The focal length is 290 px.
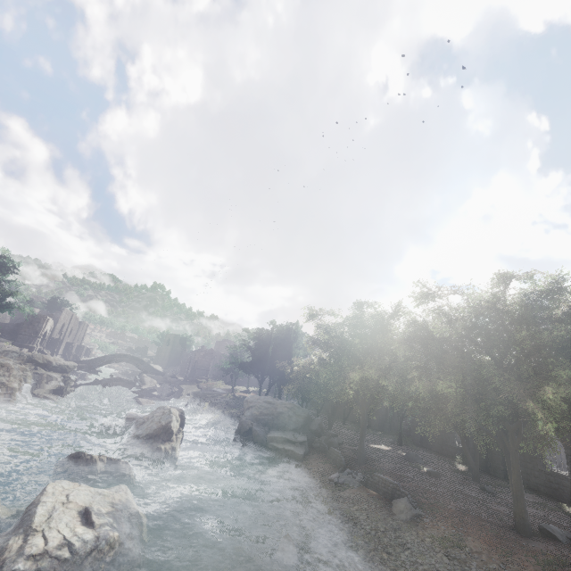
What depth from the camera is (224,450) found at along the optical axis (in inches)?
951

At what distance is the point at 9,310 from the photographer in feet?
121

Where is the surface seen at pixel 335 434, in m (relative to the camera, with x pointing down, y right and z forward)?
(13.81, 4.66, 26.38)

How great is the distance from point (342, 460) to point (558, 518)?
11925 millimetres

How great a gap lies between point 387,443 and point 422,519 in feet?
56.4

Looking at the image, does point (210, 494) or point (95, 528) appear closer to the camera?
point (95, 528)

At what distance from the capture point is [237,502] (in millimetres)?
15695

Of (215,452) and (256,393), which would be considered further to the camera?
(256,393)

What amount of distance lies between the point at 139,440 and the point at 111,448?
4081 mm

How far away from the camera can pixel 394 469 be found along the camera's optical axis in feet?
64.3

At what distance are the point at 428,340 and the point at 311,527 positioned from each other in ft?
36.7

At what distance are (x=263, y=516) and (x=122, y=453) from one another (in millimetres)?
10173

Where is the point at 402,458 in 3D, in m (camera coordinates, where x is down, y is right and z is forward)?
(14.49, 9.85, 23.97)

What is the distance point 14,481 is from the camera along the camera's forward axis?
1421 centimetres

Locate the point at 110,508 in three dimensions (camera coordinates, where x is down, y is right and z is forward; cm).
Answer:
(872, -684, 1114)

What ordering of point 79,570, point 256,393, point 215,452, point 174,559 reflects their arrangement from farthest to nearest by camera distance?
point 256,393
point 215,452
point 174,559
point 79,570

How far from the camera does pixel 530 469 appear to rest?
72.9ft

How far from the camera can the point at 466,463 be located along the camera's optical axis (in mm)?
27266

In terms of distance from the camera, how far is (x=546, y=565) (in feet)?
34.7

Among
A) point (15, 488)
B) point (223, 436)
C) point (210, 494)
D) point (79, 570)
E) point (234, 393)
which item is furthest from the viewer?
point (234, 393)

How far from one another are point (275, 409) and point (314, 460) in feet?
23.5

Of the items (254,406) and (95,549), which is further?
(254,406)

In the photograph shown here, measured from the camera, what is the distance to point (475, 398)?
50.1 feet
